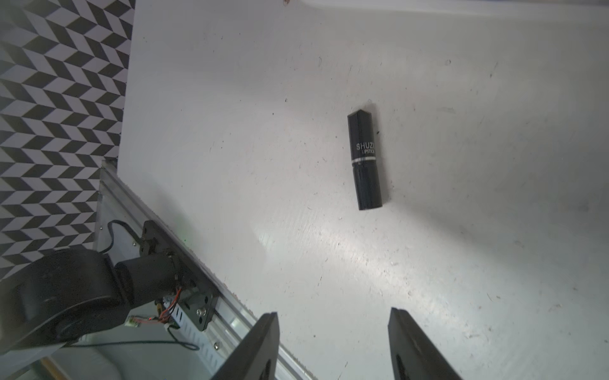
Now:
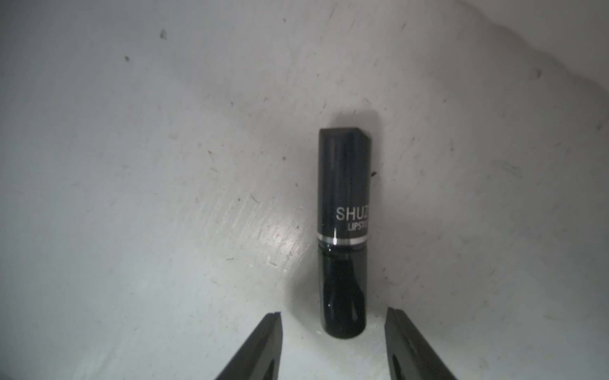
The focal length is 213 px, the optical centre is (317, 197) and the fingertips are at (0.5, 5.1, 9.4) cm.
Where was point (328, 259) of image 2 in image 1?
[357, 169]
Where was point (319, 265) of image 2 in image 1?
[354, 176]
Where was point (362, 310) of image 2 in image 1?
[376, 194]
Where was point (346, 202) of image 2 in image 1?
[360, 141]
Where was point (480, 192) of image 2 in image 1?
[434, 126]
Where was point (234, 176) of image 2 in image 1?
[315, 151]
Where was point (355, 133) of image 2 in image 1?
[359, 111]
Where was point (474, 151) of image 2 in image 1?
[426, 107]
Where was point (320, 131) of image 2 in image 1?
[347, 116]
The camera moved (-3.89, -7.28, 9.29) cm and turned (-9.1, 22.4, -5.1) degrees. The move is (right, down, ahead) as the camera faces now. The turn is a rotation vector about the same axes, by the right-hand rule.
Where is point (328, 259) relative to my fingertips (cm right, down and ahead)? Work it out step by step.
Match in image 1: (357, 169)
Lens distortion: small
Corrected for the turn = (357, 169) rotated by (9.1, -22.4, 5.1) degrees = (277, 133)
Parallax in y = 133 - 259 = -126 px
Pixels from centre = 133 - 197 = -64 px
Depth = (focal length * move down - pixels from centre * move ahead) / parallax = (213 * (-7.28) - (-64) * 9.29) / (-126) = (-1550.64 - (-594.56)) / (-126) = -956.08 / (-126) = 7.6 cm
Right of the camera = (x - centre x) * depth / focal length = (328 - 317) * 7.6 / 213 = 0.4 cm
Down from the camera = (y - centre y) * depth / focal length = (259 - 197) * 7.6 / 213 = 2.2 cm
From the fingertips = (right, down, depth) - fingertips = (0.4, 2.2, 7.6) - (0.5, 5.1, 9.4) = (-0.1, -2.9, -1.8) cm
Would closing now pinch that exact spot? no
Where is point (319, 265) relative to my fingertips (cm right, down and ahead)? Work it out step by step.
Match in image 1: (354, 176)
Lens distortion: small
Corrected for the turn = (354, 176) rotated by (9.1, -22.4, 5.1) degrees = (273, 140)
Parallax in y = 140 - 265 = -125 px
Pixels from centre = 140 - 197 = -57 px
Depth = (focal length * move down - pixels from centre * move ahead) / parallax = (213 * (-7.28) - (-57) * 9.29) / (-125) = (-1550.64 - (-529.53)) / (-125) = -1021.11 / (-125) = 8.2 cm
Right of the camera ~ 0.1 cm
Down from the camera ~ 2.4 cm
From the fingertips = (right, down, depth) - fingertips = (0.1, 2.4, 8.2) - (0.5, 5.1, 9.4) = (-0.4, -2.7, -1.2) cm
Would closing now pinch that exact spot? no
